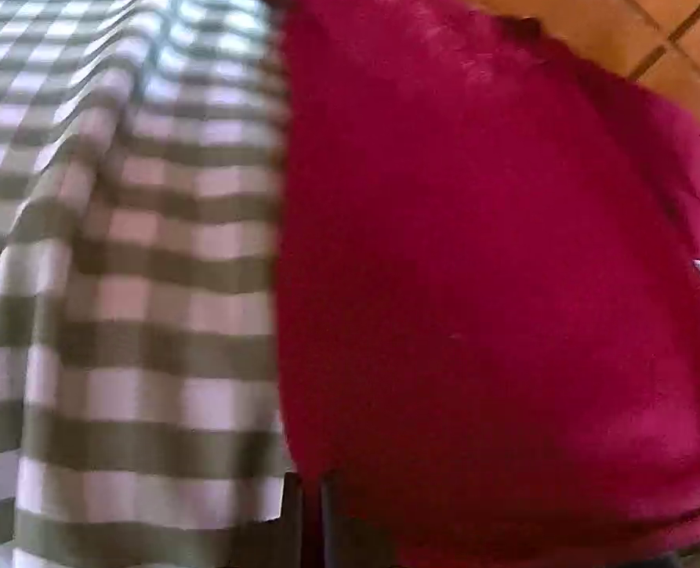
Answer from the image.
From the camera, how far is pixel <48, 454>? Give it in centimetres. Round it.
About 9 centimetres
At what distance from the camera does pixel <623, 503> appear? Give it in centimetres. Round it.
About 15 centimetres
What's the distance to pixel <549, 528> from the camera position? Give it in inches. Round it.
About 6 inches
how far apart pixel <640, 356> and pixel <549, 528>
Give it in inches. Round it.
About 4 inches
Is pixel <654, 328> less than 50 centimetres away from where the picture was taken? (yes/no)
Yes
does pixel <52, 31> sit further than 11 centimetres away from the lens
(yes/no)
Yes
